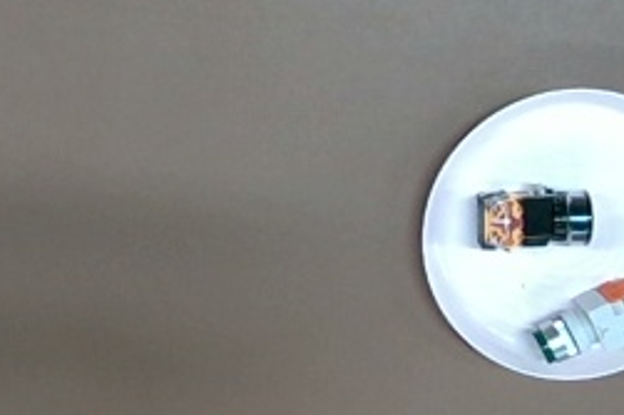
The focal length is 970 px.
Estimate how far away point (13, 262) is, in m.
0.66
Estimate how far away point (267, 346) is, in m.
0.65
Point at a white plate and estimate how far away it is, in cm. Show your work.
Position in the image: (582, 140)
Edges: (574, 90), (574, 378)
Size in the image = 378 - 90 = 288 px
Actual size ~ 18.3 cm
Distance from the camera = focal length * actual size / size in the image = 970 * 18.3 / 288 = 61.6 cm
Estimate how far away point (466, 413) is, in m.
0.65
